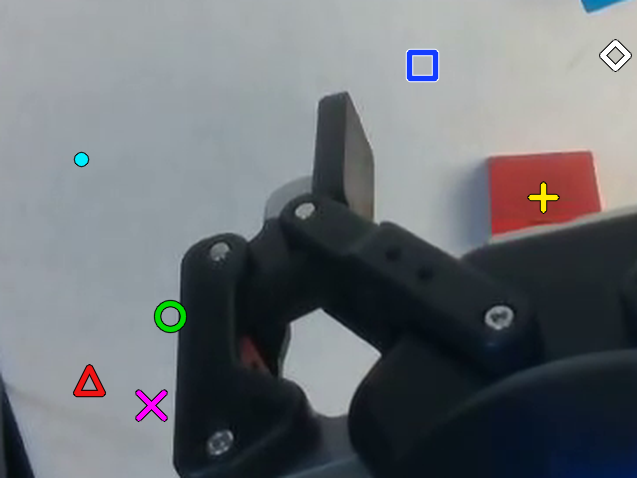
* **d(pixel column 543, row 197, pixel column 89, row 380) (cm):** 30
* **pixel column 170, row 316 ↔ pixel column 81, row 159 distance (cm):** 11
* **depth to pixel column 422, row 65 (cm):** 47
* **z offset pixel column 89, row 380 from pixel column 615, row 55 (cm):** 17
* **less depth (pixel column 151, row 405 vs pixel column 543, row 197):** pixel column 543, row 197
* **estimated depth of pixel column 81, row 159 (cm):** 53
